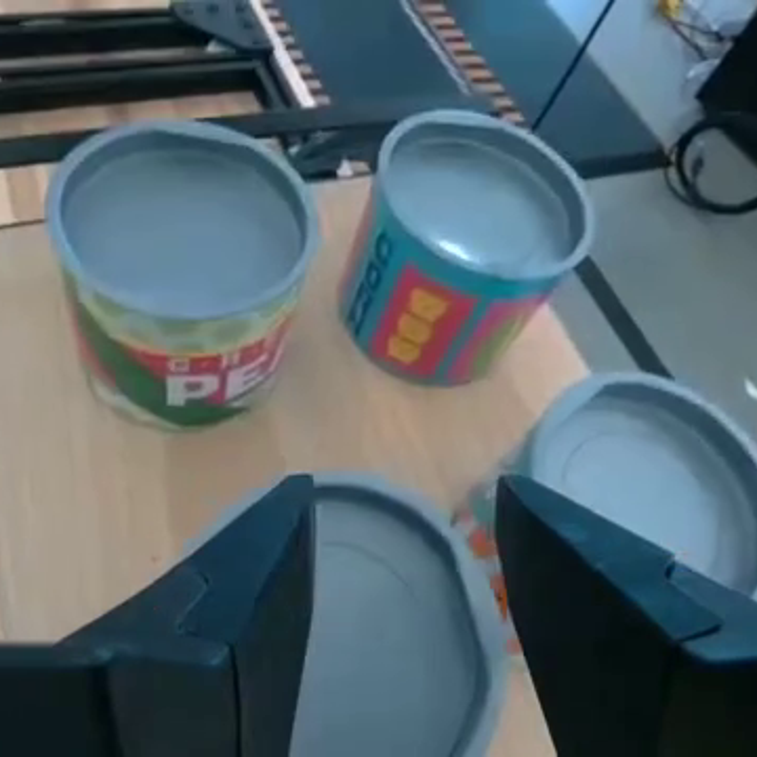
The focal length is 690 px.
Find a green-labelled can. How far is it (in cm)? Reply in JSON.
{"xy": [181, 263], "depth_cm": 16.9}
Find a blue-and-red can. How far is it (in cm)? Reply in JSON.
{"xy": [461, 249], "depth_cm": 18.3}
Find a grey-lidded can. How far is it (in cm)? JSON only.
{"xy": [661, 480], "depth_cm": 16.5}
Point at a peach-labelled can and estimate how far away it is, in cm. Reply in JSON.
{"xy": [387, 610], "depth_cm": 13.3}
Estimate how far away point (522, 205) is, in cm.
20.6
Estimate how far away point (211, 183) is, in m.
0.18
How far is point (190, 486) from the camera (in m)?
0.19
